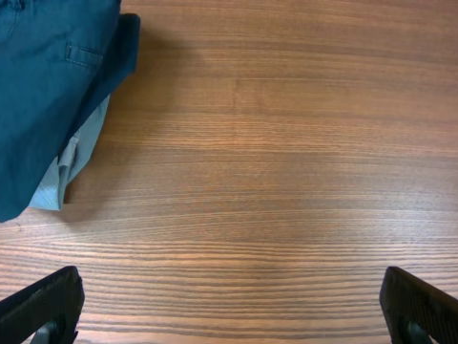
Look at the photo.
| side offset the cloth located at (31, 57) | 16.0 cm left |
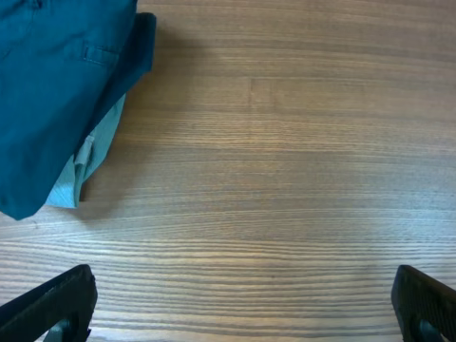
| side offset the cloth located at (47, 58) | 15.8 cm left |
